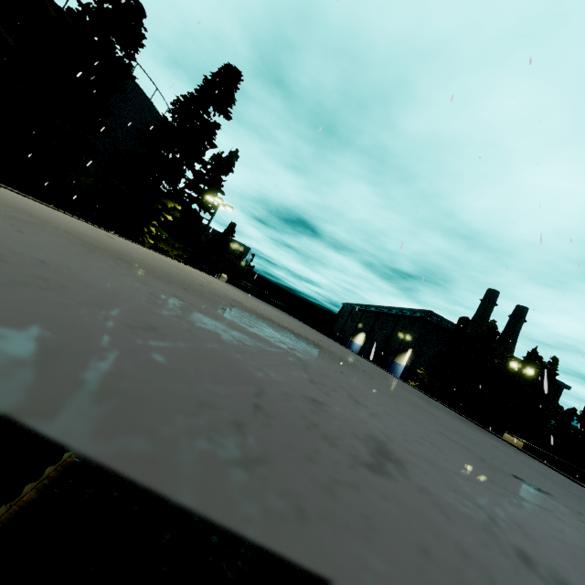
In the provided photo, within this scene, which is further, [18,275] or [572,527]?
[572,527]

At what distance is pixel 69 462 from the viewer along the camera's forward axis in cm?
327

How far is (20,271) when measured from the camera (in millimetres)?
259

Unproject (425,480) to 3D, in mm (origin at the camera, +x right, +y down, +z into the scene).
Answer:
(115, 162, 253)

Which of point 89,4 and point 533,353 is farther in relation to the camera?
point 533,353

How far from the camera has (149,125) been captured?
21.2 meters

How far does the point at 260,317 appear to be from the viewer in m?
1.26

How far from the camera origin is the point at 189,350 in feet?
0.92

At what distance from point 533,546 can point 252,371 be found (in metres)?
0.27

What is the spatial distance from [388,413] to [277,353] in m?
0.21

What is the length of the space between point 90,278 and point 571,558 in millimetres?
559

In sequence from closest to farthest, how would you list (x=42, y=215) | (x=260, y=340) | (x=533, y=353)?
(x=260, y=340), (x=42, y=215), (x=533, y=353)

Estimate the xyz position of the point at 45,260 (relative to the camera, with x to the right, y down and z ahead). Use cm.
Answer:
(-29, -4, 34)

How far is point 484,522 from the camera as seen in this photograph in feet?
0.74

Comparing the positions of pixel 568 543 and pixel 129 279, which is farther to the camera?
pixel 129 279

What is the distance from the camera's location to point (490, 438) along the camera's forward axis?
107 centimetres

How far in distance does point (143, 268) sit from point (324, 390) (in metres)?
0.66

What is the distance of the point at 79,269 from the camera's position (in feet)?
1.28

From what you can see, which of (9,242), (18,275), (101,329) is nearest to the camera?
(101,329)

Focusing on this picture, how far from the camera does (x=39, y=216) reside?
2.61 feet

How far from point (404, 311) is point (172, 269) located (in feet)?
206

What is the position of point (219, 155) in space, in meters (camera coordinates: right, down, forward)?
(-7.78, -14.62, 31.30)

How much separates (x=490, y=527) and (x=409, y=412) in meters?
0.44
